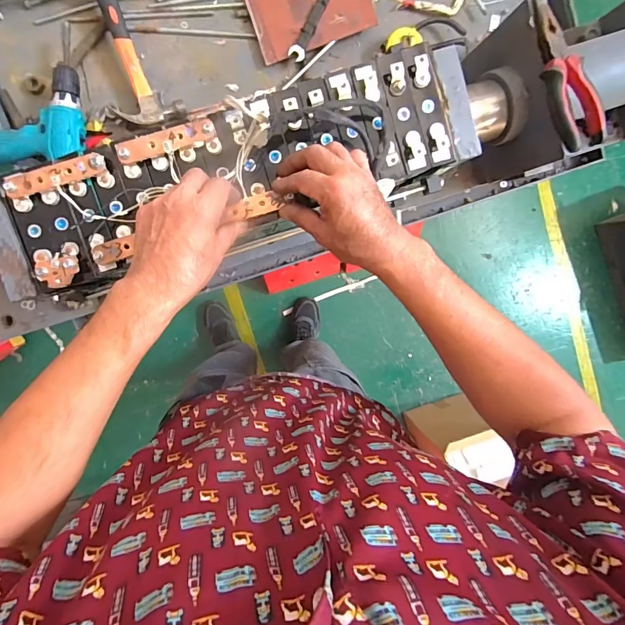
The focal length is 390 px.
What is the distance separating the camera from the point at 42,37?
64.1 cm

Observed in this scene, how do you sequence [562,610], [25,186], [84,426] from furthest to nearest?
[25,186] → [84,426] → [562,610]

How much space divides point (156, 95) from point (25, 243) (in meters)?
0.408

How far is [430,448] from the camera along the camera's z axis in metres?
1.332

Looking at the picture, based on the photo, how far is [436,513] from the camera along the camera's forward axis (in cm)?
25.1

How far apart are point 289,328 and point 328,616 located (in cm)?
129.5

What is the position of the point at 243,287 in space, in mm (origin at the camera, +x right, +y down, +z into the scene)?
(-258, -95, 1396)

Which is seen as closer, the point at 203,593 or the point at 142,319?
the point at 203,593

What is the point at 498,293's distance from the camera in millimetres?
1577

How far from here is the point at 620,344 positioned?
167.1 centimetres

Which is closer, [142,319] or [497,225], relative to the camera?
[142,319]

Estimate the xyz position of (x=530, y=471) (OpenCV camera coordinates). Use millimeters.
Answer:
(173, 126, 331)

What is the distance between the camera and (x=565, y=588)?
220 mm

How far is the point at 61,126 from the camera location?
0.585 m

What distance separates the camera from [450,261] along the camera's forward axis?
4.955 ft

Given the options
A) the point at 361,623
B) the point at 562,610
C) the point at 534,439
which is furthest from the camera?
the point at 534,439

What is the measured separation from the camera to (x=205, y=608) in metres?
0.191

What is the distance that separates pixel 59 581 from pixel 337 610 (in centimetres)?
16.7

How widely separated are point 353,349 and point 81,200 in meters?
1.245

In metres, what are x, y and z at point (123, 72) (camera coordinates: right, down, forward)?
(-0.344, -0.436, 0.655)

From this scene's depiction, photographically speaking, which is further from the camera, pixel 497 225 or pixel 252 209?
pixel 497 225

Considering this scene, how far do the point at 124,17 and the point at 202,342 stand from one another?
96.1cm

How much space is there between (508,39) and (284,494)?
61.2 centimetres
